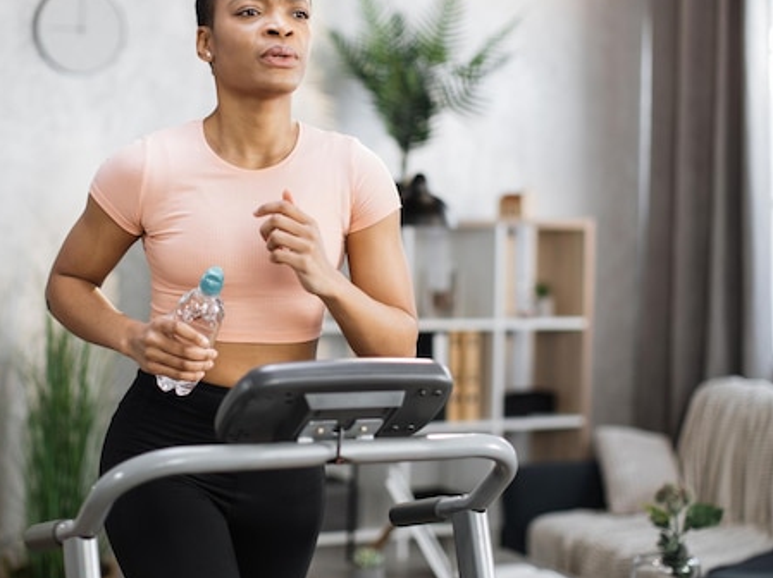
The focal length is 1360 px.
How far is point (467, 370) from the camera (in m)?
4.973
